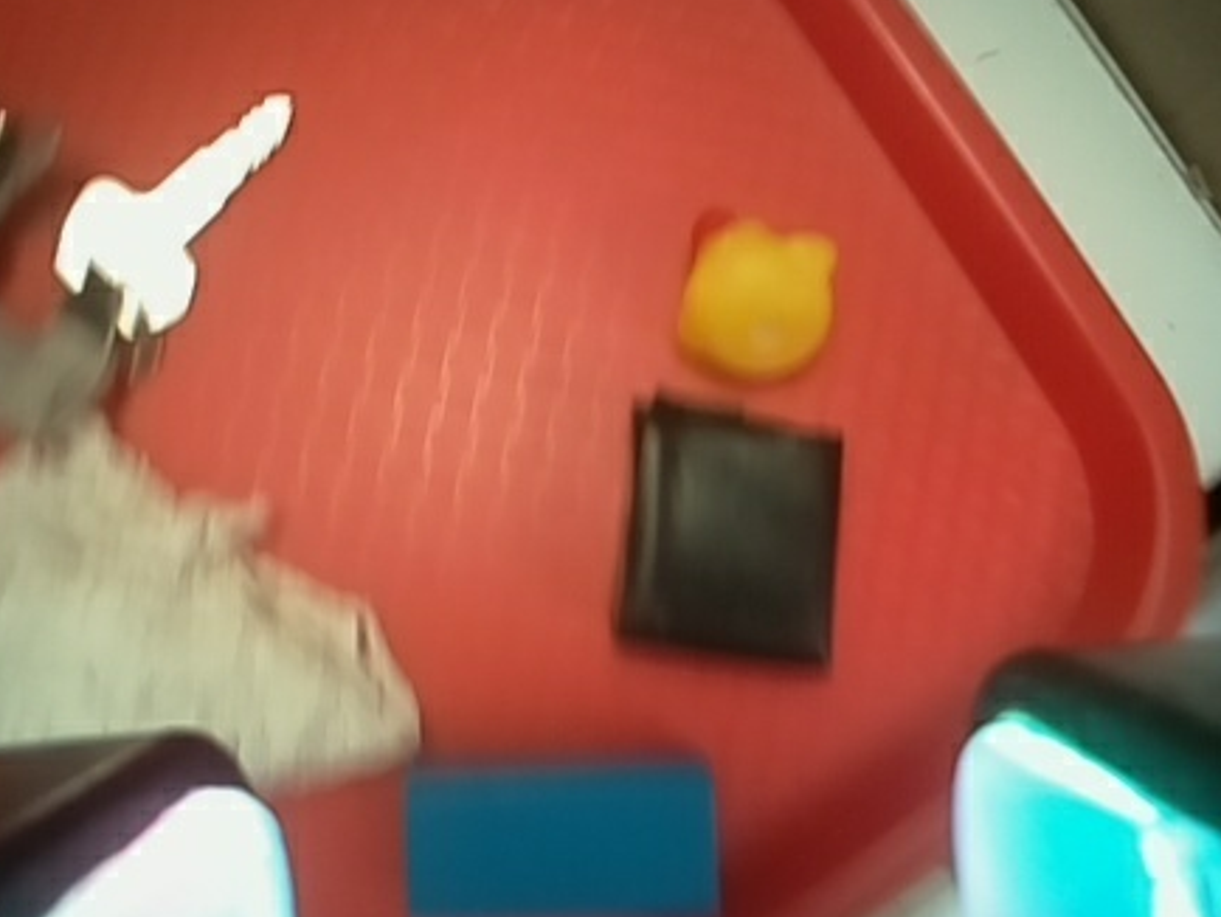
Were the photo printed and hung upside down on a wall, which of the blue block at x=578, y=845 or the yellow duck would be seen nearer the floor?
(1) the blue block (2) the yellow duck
2
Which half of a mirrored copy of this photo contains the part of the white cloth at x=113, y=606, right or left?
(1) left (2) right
2
